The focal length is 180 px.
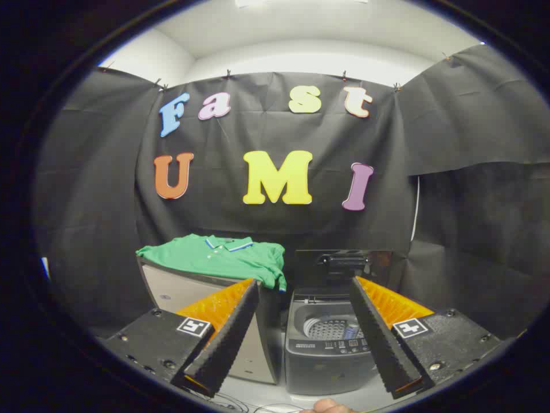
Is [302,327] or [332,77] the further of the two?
[332,77]

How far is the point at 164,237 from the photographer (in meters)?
1.060

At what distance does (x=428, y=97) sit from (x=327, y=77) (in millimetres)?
649

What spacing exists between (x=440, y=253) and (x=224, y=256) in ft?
3.089

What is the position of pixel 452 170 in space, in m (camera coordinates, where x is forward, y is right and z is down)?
(0.536, 0.804, -0.204)

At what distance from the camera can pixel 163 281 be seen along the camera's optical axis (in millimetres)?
395

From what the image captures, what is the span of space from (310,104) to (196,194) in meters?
0.882

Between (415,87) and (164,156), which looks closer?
(415,87)

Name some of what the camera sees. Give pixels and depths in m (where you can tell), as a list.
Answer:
- small top-loading washing machine (326,350)
- green polo shirt (217,258): 0.482 m
- pale cabinet (189,298): 0.387 m
- drum (332,328): 0.517 m

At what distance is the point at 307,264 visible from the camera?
1.972 ft

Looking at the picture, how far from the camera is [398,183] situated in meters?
0.865

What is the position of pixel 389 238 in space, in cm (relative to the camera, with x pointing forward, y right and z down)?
(88.1, 63.9, 21.2)

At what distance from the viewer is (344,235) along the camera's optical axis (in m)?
0.973

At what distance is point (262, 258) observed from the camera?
19.93 inches

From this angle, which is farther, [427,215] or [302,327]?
[427,215]

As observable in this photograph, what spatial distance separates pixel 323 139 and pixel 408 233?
776mm

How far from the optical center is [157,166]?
1.011 metres

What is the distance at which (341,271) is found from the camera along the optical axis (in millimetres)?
580
